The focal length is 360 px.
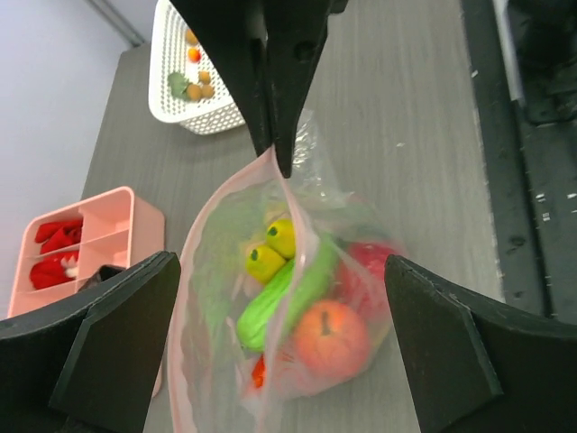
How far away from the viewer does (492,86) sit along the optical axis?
45.9cm

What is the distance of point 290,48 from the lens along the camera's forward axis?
0.122 metres

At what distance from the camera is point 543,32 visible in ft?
1.270

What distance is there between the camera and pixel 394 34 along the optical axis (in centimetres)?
53.5

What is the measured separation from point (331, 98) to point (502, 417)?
0.518 meters

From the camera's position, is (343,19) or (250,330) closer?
(250,330)

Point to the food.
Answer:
(288, 298)

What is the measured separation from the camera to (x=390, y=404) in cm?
37.5

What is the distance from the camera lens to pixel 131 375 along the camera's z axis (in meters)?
0.104

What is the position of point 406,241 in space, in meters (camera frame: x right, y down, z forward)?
(0.141, 0.027, 0.426)

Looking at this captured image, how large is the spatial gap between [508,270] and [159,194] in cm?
52.8

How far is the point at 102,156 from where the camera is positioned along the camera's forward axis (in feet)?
2.323

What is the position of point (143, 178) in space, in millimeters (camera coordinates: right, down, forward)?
(-264, -73, 639)

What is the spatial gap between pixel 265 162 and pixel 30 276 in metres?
0.574

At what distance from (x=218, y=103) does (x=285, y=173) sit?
1.198 feet

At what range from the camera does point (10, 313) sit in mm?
532

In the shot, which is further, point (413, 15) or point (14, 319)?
point (413, 15)

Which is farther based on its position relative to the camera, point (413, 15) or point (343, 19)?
point (343, 19)
